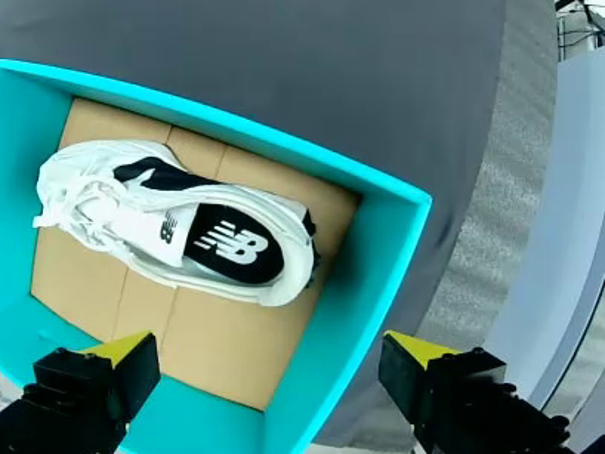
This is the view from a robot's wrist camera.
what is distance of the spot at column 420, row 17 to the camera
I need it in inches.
12 inches
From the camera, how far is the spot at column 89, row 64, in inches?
11 inches
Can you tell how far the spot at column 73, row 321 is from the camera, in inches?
12 inches
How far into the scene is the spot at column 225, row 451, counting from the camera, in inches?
10 inches
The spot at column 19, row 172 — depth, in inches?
9 inches
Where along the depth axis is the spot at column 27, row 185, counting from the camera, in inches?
10 inches
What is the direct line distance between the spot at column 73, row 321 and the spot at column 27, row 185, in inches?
7 inches
